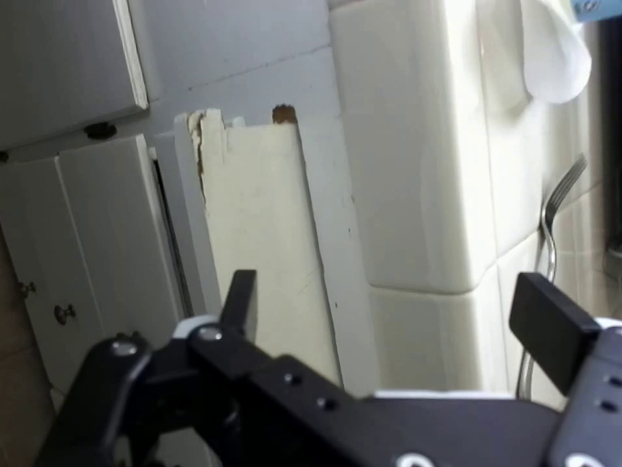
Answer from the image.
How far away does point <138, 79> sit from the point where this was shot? 39.5 cm
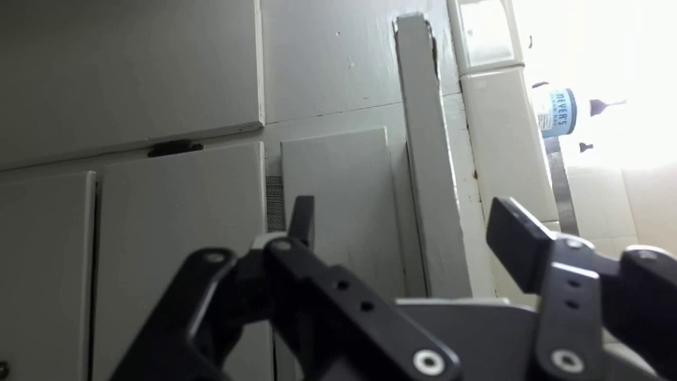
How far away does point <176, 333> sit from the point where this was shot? 8.8 cm
